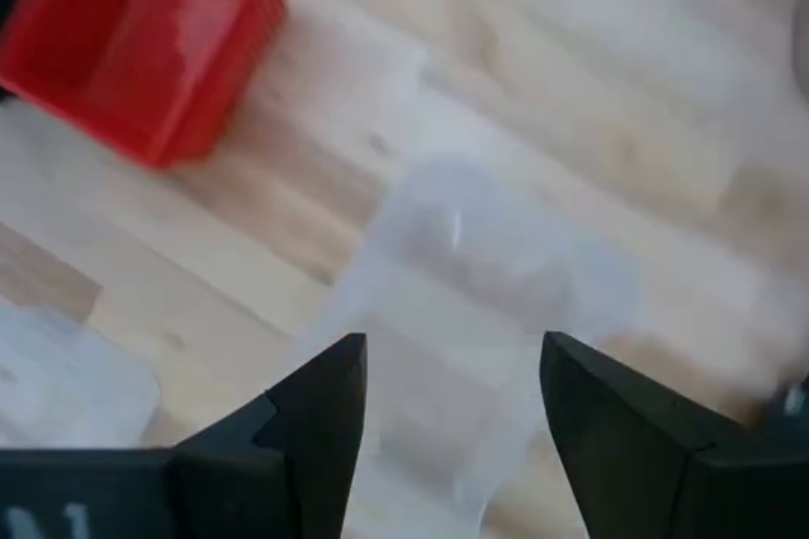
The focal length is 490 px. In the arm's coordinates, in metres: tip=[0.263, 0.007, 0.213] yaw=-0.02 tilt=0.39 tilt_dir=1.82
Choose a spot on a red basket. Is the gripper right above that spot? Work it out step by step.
Red basket: pixel (134, 63)
Going straight down, the gripper lands at: (459, 305)
Gap right in the image ≈ -0.223 m
Gap up in the image ≈ 0.166 m
Image right, in the arm's axes = (cos(yaw), sin(yaw)) = (cos(-0.02), sin(-0.02)) = (1.000, -0.020)
Image up, in the arm's axes = (-sin(yaw), cos(yaw)) = (0.020, 1.000)
Move = gap right × image right + gap up × image up = -0.223 × (1.000, -0.020) + 0.166 × (0.020, 1.000) = (-0.220, 0.170) m
Target = tip + move = (0.263, 0.007) + (-0.220, 0.170) = (0.043, 0.177) m
Distance to move = √((-0.220)² + 0.170²) = 0.278 m
Lined up (within 0.02 m)? 0.278 ≥ 0.02, so no
